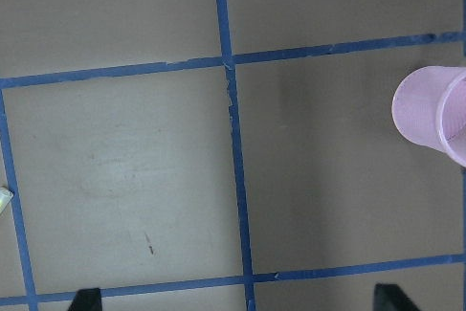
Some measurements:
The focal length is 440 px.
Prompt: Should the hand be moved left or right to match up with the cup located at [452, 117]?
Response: right

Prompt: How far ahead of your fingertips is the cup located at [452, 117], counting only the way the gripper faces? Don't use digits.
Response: thirty centimetres

